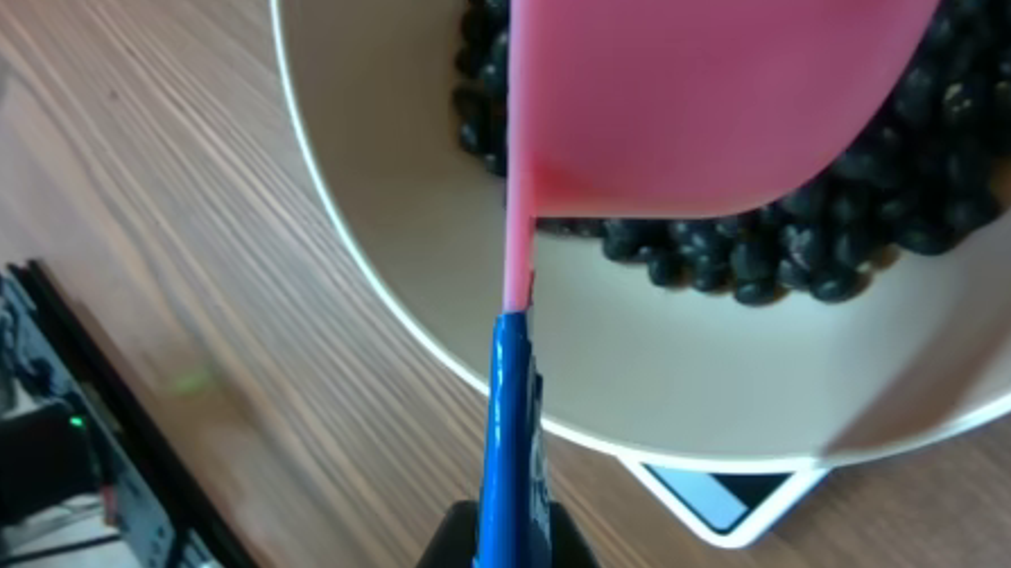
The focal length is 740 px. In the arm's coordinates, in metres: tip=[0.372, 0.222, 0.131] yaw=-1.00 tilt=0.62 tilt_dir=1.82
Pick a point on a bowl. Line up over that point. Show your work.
Bowl: at (704, 383)
Spot straight below the gripper: (659, 408)
Offset right in the image ≈ 0.004 m
Offset up in the image ≈ 0.002 m
Image right, in the arm's axes = (cos(yaw), sin(yaw)) = (cos(-1.00), sin(-1.00)) = (0.540, -0.841)
Image up, in the arm's axes = (-sin(yaw), cos(yaw)) = (0.841, 0.540)
Move = offset right × image right + offset up × image up = 0.004 × (0.540, -0.841) + 0.002 × (0.841, 0.540) = (0.004, -0.002) m
Goal = tip + move = (0.372, 0.222) + (0.004, -0.002) = (0.376, 0.220) m
Distance to move = √(0.004² + (-0.002)²) = 0.004 m
Lined up already (within 0.02 m)? 0.004 < 0.02, so yes
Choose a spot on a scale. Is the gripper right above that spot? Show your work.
Scale: at (729, 505)
Spot straight below the gripper: (659, 408)
Offset right in the image ≈ -0.008 m, ignoring height (the point only appears right of the landing spot because of the viewpoint)
Offset up in the image ≈ -0.063 m
Image right, in the arm's axes = (cos(yaw), sin(yaw)) = (cos(-1.00), sin(-1.00)) = (0.540, -0.841)
Image up, in the arm's axes = (-sin(yaw), cos(yaw)) = (0.841, 0.540)
Move = offset right × image right + offset up × image up = -0.008 × (0.540, -0.841) + (-0.063) × (0.841, 0.540) = (-0.057, -0.027) m
Goal = tip + move = (0.372, 0.222) + (-0.057, -0.027) = (0.315, 0.195) m
Distance to move = √((-0.057)² + (-0.027)²) = 0.063 m
Lined up (within 0.02 m)? 0.063 ≥ 0.02, so no
